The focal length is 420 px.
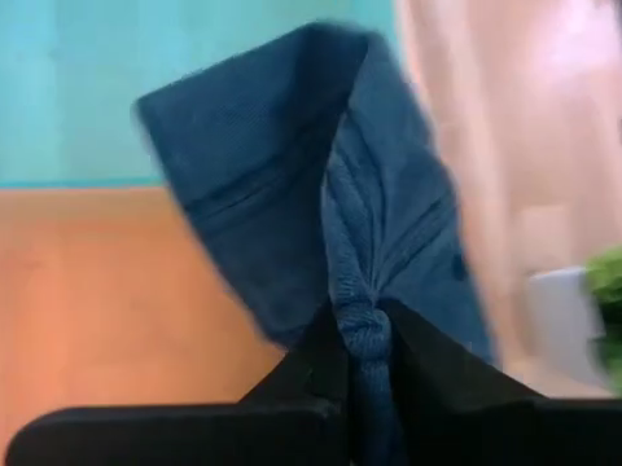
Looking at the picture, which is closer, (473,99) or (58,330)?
(58,330)

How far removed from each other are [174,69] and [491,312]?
0.26 m

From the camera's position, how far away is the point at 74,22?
0.26 metres

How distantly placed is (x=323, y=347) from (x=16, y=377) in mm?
230

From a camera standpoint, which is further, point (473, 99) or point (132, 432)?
point (473, 99)

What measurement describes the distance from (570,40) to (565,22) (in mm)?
15

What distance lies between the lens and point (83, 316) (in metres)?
0.24

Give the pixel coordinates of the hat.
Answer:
[289, 168]

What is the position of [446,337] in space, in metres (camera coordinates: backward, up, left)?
(-0.079, -0.020, -0.026)

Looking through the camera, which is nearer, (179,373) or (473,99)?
(179,373)

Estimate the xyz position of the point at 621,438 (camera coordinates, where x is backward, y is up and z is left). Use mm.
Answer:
(-35, -18, -27)

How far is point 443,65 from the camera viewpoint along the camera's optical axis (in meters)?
0.30

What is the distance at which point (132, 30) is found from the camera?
26.8 cm

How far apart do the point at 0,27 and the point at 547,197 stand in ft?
1.23

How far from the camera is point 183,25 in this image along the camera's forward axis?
27.4cm

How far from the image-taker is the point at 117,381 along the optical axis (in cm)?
23.6

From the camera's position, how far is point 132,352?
239 mm

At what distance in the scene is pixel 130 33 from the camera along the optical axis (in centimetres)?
26.7
